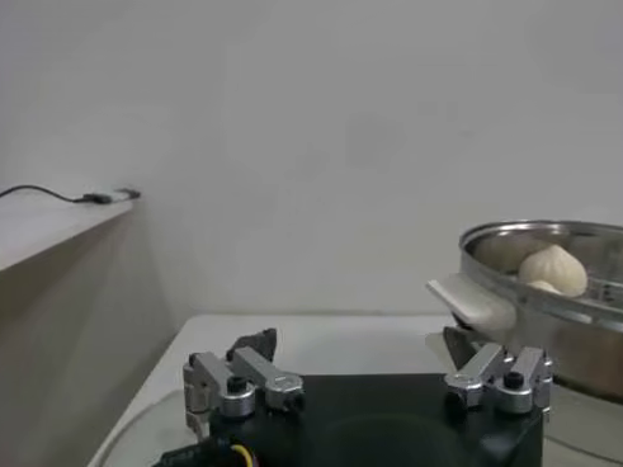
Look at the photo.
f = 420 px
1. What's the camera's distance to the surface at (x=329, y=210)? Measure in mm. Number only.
712
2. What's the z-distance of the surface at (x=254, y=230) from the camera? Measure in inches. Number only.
28.7
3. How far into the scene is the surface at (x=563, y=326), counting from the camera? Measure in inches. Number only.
11.8
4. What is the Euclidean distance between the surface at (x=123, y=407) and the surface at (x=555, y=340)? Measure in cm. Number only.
80.7
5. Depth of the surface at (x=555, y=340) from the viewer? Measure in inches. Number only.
12.0
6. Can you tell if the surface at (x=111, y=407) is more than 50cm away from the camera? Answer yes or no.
yes
